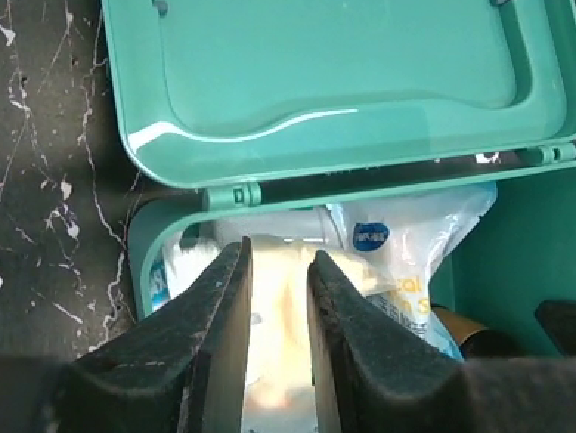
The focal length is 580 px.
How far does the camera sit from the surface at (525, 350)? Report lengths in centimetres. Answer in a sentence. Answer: The surface at (525, 350) appears at a camera distance of 33 cm.
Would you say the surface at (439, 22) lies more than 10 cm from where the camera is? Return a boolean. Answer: True
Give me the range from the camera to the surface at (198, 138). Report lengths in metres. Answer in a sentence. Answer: The z-distance from the camera to the surface at (198, 138) is 0.21 m.
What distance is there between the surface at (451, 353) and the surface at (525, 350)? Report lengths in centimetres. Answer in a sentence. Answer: The Euclidean distance from the surface at (451, 353) to the surface at (525, 350) measures 6 cm.
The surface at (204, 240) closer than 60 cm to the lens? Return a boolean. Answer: True
